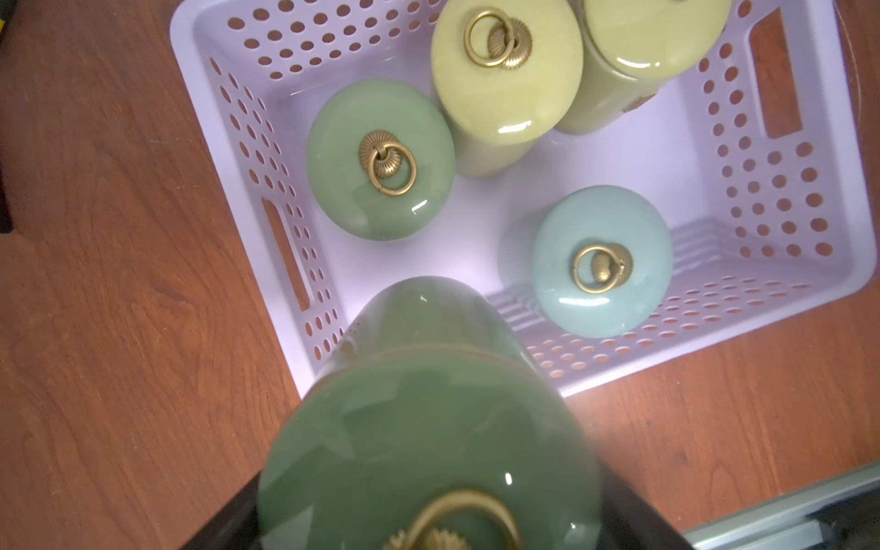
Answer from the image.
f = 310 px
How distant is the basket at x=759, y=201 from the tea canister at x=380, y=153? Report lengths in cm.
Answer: 29.2 cm
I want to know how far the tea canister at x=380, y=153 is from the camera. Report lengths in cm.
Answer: 15.6 cm
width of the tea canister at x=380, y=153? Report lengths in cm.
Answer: 7.9 cm
